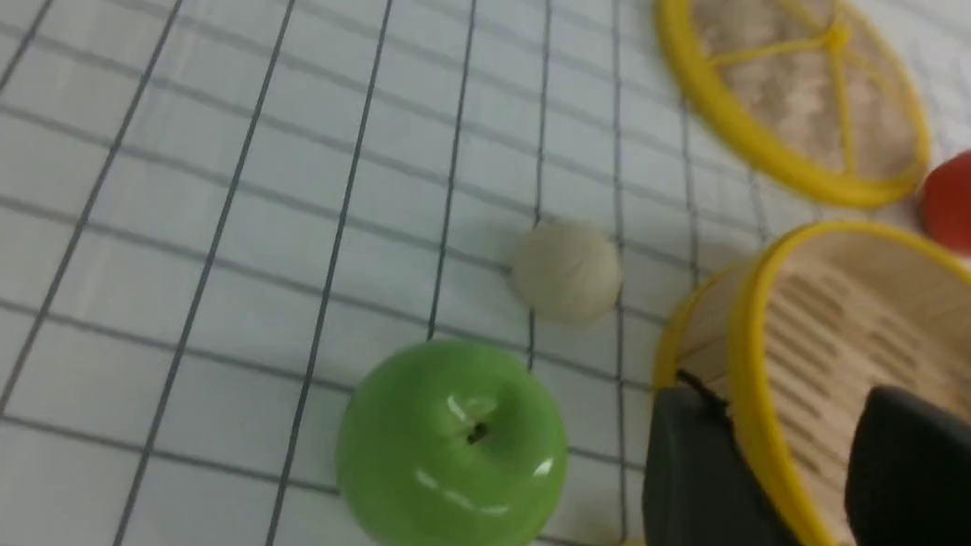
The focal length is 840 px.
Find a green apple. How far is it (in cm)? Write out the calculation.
Pixel: (452, 435)
Edges: (336, 452), (566, 452)
Apparent size = 566 − 336 = 230 px
True size ≈ 7.8 cm
Distance = focal length × true size / apparent size = 840 × 7.8 / 230 = 28.5 cm
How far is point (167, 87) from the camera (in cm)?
36.4
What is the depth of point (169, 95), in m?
0.363
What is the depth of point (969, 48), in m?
0.719
